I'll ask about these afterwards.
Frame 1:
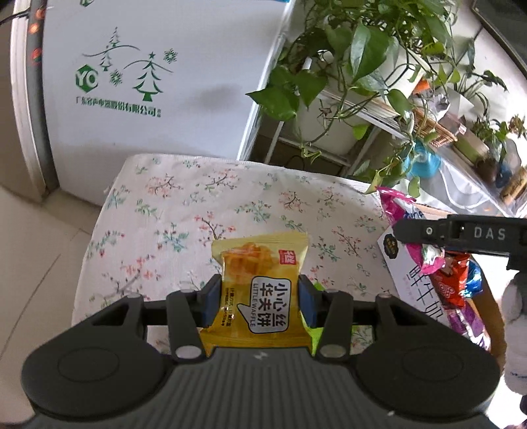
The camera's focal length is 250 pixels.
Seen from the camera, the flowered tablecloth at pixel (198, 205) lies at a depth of 31.7 cm.
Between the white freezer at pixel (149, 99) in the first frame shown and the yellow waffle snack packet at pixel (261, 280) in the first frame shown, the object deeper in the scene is the white freezer.
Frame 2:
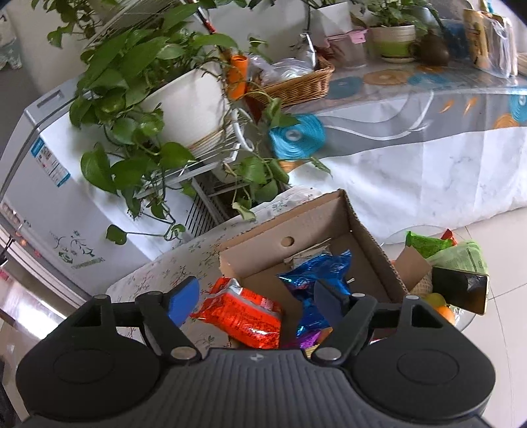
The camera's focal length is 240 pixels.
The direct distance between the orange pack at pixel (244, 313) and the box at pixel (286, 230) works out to 13.5 cm.
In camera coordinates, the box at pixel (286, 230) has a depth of 33.2 cm.
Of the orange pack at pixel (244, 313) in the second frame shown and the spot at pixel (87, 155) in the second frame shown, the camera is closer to the orange pack at pixel (244, 313) in the second frame shown.
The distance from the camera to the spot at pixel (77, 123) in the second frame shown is 36.6 cm.
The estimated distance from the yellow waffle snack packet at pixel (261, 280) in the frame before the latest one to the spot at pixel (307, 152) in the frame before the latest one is 31.3 cm.
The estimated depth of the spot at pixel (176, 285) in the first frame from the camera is 22.7 cm.
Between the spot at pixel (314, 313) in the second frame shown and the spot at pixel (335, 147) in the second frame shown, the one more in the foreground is the spot at pixel (314, 313) in the second frame shown.
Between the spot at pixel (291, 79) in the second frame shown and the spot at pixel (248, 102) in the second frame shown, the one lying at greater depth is the spot at pixel (248, 102) in the second frame shown.
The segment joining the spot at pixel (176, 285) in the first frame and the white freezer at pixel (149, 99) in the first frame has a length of 31.6 cm.
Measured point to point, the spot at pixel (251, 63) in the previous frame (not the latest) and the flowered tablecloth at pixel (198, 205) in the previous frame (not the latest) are 21.6 cm apart.
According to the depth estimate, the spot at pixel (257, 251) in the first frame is 14.8 cm from the camera.
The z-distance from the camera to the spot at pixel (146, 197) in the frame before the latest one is 30.0 cm.
